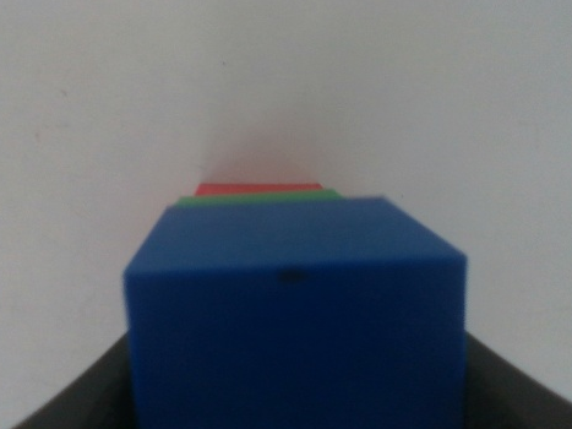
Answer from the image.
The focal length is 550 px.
<question>How far is the blue cube at x=295, y=313 from me, looking through this camera?</question>
<answer>8.5 centimetres</answer>
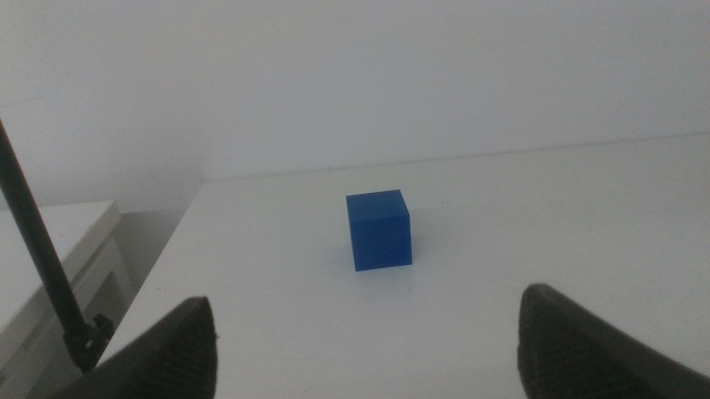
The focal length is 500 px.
<question>How far is the blue cube at x=378, y=229 from me, looking through this camera?</question>
<answer>41.8 centimetres</answer>
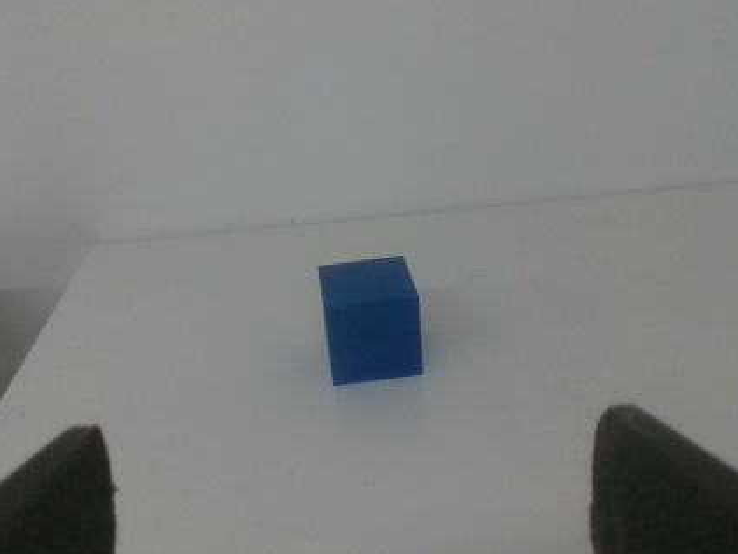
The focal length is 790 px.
<question>How far is the blue cube at x=370, y=321 from me, looking through this camera?</question>
<answer>42.0 centimetres</answer>
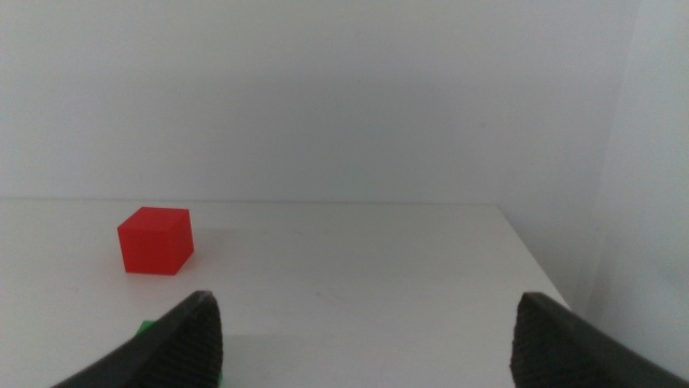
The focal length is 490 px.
<question>How far is the red cube at x=155, y=240 from me, looking through this camera?</question>
<answer>49.0 centimetres</answer>
